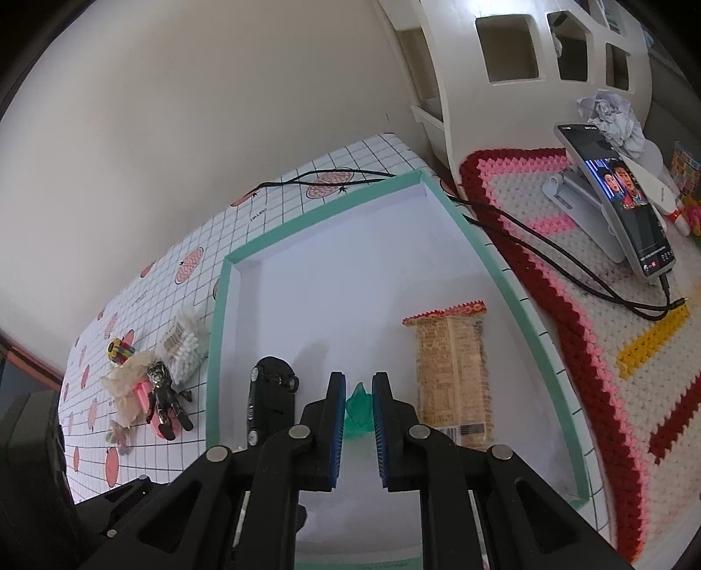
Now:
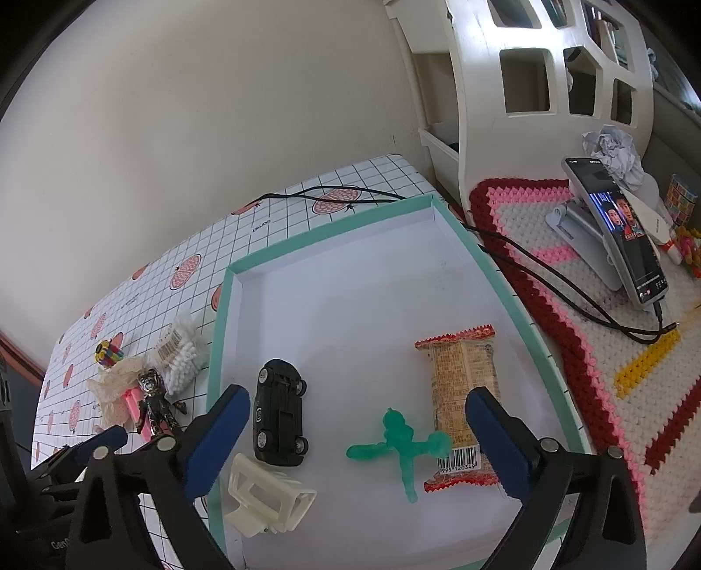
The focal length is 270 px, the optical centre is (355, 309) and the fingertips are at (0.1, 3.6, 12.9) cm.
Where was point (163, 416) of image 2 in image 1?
[170, 405]
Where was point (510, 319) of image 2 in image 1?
[500, 295]
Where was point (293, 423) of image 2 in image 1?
[284, 419]
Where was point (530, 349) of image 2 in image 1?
[521, 326]
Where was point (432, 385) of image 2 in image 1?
[416, 361]
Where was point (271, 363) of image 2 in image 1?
[263, 361]
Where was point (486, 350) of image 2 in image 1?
[475, 326]
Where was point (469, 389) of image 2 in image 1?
[453, 367]
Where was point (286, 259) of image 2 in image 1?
[282, 245]
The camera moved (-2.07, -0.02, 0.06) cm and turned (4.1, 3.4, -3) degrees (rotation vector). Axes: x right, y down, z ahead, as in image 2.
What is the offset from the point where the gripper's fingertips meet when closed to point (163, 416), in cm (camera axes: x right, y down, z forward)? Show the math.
In image 1: (170, 405)
Lens distortion: noticeable, but triangulation still works here
Corrected for the turn = (170, 405) rotated by (-4.1, -3.4, 3) degrees = (134, 421)
Disparity in x = 134 − 163 = -29 px
Pixels from centre = 134 − 355 = -221 px
Depth = (focal length × move right − pixels from centre × move ahead) ÷ disparity = (270 × (-2.07) − (-221) × 0.06) ÷ (-29) = (-558.9 − (-13.26)) ÷ (-29) = -545.64 ÷ (-29) = 18.8 cm
Right of the camera ≈ -17.7 cm
Down from the camera ≈ 9.9 cm
From the fingertips = (right, down, depth) − fingertips = (-17.7, 9.9, 18.8) − (0.1, 3.6, 12.9) = (-17.8, 6.3, 5.9) cm
Is that point where the fingertips would close? no
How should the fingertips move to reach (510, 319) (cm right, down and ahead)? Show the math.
In image 1: (500, 295)
Lens distortion: too large to triangulate
Estimated depth ≈ 16.4 cm
Right of the camera ≈ 10.7 cm
Down from the camera ≈ 0.7 cm
From the fingertips = (right, down, depth) − fingertips = (10.7, 0.7, 16.4) − (0.1, 3.6, 12.9) = (10.6, -2.9, 3.5) cm
Is that point where the fingertips would close? no
